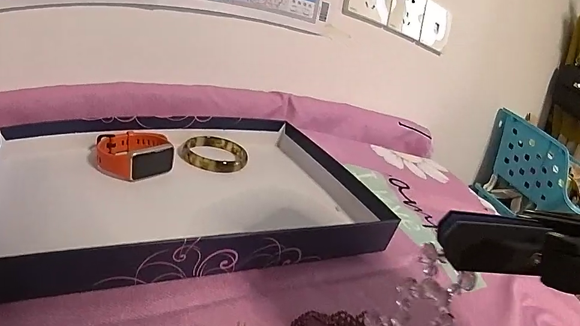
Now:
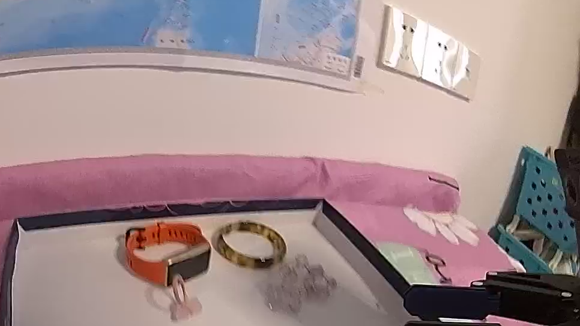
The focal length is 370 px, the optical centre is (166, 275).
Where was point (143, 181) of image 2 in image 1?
[116, 105]
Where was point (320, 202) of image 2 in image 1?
[283, 124]
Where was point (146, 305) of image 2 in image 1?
[112, 196]
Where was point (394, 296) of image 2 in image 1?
[354, 201]
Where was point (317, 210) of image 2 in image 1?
[280, 132]
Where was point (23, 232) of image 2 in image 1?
[3, 140]
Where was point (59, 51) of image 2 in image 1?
out of view
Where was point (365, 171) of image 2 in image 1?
[333, 109]
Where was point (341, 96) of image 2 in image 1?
[306, 38]
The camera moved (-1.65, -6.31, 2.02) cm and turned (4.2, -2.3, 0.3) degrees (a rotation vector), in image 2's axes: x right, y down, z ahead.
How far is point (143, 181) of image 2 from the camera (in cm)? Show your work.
In image 1: (116, 105)
Lens distortion: too large to triangulate
Depth ≈ 36.6 cm
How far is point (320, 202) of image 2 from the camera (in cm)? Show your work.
In image 1: (283, 124)
Lens distortion: too large to triangulate
Depth ≈ 35.3 cm
